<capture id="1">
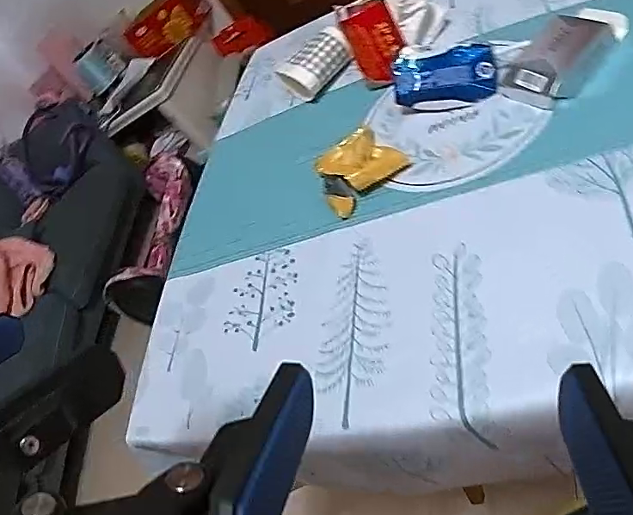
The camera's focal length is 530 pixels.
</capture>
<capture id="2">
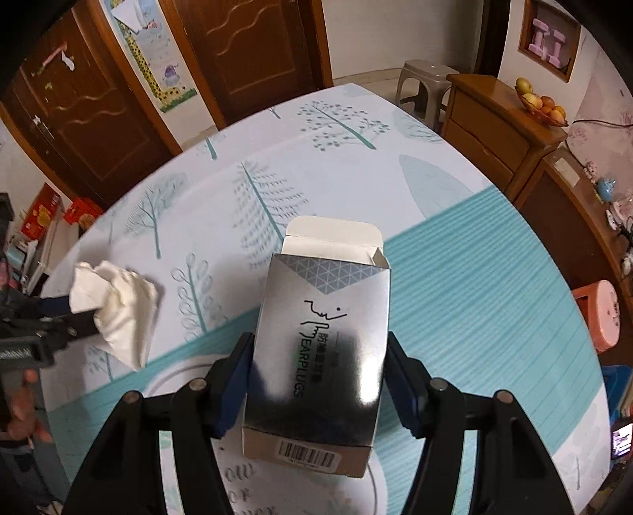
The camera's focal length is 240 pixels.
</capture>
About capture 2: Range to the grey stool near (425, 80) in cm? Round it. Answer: 82
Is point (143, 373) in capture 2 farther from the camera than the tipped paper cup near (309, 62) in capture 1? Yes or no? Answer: No.
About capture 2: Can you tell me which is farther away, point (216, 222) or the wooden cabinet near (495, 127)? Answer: wooden cabinet near (495, 127)
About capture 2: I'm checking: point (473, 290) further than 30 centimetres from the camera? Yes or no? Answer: No.
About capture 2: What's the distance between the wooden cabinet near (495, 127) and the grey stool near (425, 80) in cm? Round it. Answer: 45
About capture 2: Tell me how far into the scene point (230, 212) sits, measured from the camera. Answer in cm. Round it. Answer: 20
